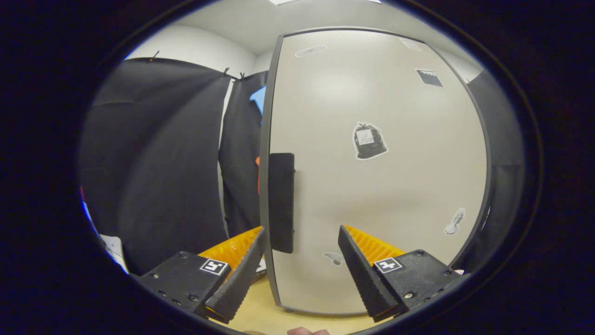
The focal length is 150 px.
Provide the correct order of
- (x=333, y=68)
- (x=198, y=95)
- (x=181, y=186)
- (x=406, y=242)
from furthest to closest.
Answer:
(x=198, y=95), (x=181, y=186), (x=333, y=68), (x=406, y=242)

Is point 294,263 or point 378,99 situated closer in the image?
point 378,99

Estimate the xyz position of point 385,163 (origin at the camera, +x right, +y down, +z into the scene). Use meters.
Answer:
(0.106, -0.010, 0.160)

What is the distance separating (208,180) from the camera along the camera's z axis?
2.482ft

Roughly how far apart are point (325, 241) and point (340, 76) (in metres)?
0.282

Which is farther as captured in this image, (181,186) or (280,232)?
(181,186)

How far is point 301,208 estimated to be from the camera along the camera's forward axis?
0.203m

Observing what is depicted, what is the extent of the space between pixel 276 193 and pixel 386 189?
0.146 meters

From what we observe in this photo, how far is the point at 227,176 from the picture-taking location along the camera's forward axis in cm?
85.2

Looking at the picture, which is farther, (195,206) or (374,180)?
(195,206)

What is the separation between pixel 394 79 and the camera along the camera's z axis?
149mm

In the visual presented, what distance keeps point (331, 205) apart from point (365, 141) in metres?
0.102

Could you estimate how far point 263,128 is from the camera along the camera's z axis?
23.3 cm

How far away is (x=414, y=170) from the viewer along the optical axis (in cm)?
14.5

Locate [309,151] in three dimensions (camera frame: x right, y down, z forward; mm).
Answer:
(16, -30, 200)

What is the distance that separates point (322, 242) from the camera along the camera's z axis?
7.50 inches

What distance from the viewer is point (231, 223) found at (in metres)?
0.885

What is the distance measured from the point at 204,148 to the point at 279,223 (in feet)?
2.525

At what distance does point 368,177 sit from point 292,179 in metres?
0.097

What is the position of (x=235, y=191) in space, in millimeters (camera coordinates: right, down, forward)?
(-377, 141, 832)

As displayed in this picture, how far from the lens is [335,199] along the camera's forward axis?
18.4 centimetres

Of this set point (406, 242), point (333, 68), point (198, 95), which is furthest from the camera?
point (198, 95)

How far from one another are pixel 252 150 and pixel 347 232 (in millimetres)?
802
